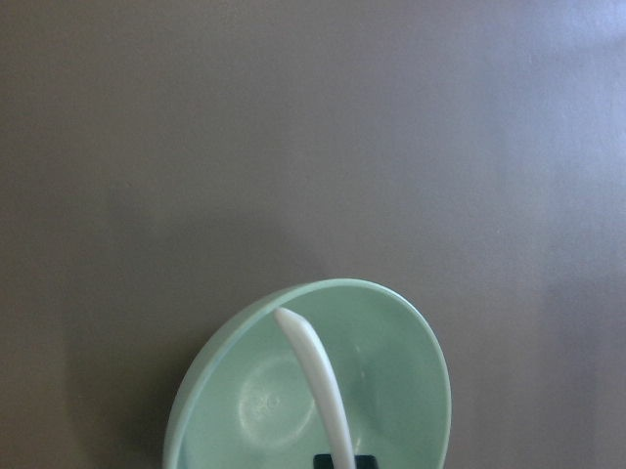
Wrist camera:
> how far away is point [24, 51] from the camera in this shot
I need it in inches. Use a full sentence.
Relative to the camera, point [24, 51] sits at a depth of 6.8 in.
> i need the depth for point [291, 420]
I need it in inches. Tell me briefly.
Point [291, 420] is at a depth of 9.0 in.
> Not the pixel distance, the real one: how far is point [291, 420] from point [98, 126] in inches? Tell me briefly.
Going straight from point [291, 420] to point [98, 126] covers 6.5 in.
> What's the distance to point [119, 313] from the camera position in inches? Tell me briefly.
Measured from the camera, point [119, 313] is 7.6 in away.
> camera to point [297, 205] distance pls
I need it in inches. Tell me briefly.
Point [297, 205] is at a depth of 9.3 in.
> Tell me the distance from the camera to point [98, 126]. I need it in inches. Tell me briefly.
The camera's distance to point [98, 126] comes out to 7.3 in.
